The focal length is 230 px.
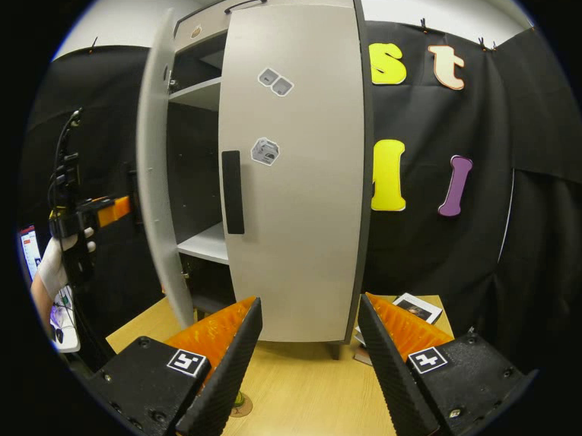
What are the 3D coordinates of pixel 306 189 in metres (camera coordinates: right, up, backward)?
(0.026, 0.054, -0.383)

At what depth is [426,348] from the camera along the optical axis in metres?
0.073

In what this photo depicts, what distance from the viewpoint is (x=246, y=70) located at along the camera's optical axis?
32.6 cm

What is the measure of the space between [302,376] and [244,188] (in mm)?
545

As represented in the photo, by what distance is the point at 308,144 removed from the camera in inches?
14.15

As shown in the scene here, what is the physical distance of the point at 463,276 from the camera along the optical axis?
0.840 meters

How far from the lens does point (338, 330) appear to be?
0.471 meters

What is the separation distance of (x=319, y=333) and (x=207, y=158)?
0.644 meters

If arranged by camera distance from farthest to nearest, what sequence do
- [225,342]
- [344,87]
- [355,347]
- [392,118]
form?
1. [392,118]
2. [355,347]
3. [344,87]
4. [225,342]

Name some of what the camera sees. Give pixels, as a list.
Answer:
- wooden table [303,400]

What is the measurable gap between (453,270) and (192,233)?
3.619 feet

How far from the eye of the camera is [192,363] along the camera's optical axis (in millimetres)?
64

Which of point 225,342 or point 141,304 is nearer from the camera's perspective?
point 225,342

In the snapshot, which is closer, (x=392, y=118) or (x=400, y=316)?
(x=400, y=316)

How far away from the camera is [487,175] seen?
2.263ft

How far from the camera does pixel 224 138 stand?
0.371 m

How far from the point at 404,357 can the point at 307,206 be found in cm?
33.3

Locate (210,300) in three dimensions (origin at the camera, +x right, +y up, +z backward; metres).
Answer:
(-0.232, -0.263, -0.584)
